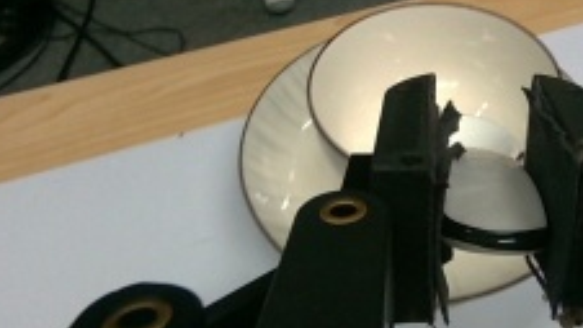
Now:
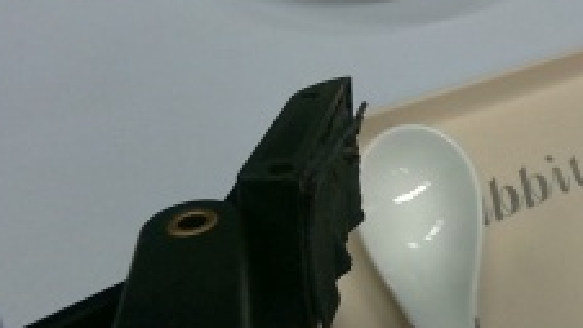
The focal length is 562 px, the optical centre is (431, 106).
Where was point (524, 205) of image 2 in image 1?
out of view
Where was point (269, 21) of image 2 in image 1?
out of view
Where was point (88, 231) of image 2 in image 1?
out of view
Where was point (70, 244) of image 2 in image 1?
out of view
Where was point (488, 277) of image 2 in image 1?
out of view
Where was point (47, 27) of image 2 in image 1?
out of view
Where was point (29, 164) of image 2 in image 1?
out of view
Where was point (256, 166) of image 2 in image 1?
on the gripper
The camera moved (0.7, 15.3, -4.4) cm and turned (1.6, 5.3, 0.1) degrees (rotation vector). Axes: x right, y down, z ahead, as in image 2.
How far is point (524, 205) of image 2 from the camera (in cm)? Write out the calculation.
In image 1: out of view, so can't triangulate
Depth ~ 20.6 cm
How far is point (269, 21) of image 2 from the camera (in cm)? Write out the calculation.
In image 1: out of view, so can't triangulate
Depth ~ 27.6 cm
